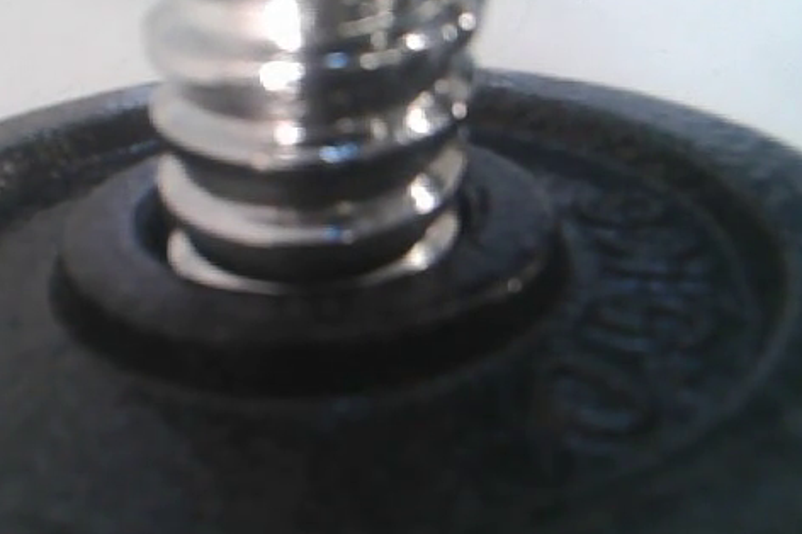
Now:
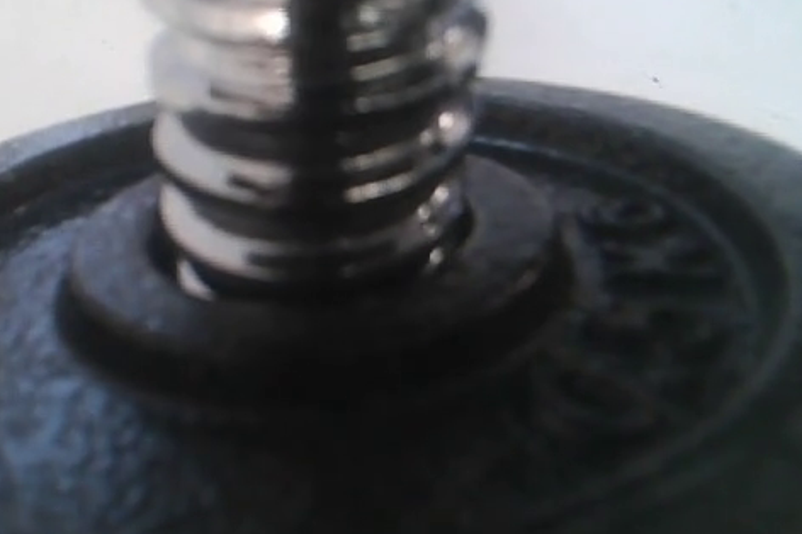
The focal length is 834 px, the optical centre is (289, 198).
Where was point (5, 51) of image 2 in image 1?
out of view
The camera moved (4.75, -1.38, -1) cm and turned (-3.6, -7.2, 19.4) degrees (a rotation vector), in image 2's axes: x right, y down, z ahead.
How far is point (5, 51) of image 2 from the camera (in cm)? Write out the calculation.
In image 1: out of view, so can't triangulate
Estimated depth ≈ 27.9 cm
